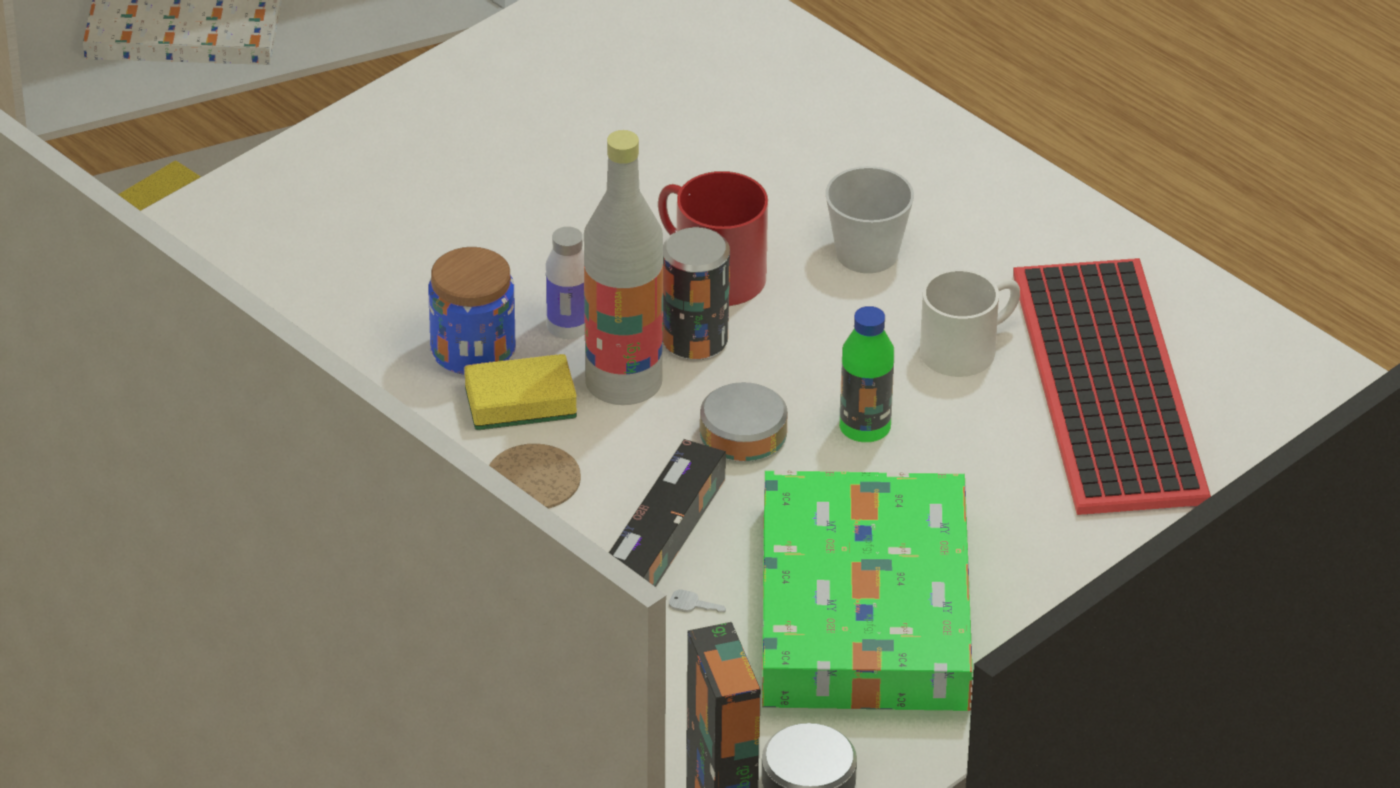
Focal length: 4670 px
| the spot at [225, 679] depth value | 14 feet |
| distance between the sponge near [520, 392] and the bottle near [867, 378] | 1 foot |
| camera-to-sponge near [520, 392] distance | 15 feet |
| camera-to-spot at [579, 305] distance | 15 feet |
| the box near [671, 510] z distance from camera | 14 feet |
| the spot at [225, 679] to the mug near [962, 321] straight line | 3 feet |
